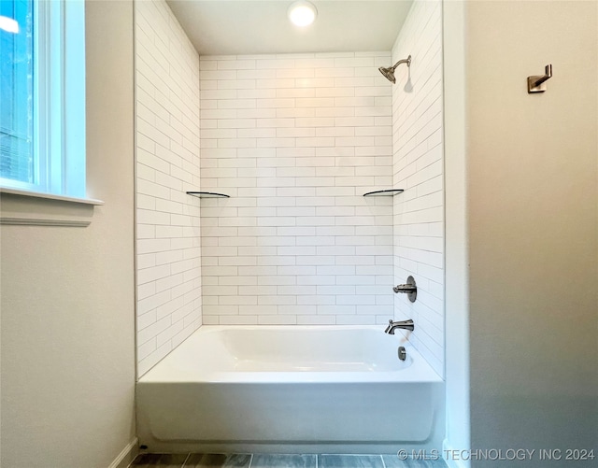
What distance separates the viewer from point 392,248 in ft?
6.59

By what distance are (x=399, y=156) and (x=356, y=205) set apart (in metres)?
0.46

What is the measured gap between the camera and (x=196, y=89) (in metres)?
2.01

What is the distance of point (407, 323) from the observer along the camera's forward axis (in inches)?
64.9

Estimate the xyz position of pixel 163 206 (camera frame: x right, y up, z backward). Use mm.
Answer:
(-808, 162, -1562)

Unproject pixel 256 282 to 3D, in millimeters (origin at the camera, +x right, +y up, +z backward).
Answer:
(-335, -382, -2053)

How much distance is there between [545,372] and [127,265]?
1.90 metres

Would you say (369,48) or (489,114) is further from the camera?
(369,48)

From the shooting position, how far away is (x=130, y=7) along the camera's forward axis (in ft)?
4.26

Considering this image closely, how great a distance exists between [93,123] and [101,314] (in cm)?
80

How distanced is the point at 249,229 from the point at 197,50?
1.43 metres

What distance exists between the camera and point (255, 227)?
6.73 ft

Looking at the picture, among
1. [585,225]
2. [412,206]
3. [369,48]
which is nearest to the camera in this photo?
[585,225]

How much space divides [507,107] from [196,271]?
6.67ft

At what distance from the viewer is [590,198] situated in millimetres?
1054

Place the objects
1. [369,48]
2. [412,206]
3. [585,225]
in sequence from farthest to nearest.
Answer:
[369,48], [412,206], [585,225]

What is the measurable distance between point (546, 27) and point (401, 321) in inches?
62.3

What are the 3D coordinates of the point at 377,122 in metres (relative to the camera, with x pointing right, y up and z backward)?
(0.60, 0.85, -2.00)

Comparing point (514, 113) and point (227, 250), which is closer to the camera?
point (514, 113)

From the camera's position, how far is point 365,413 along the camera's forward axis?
4.24 feet

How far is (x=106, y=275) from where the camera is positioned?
1137mm

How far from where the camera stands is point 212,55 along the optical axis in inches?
80.6

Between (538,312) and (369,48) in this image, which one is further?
(369,48)
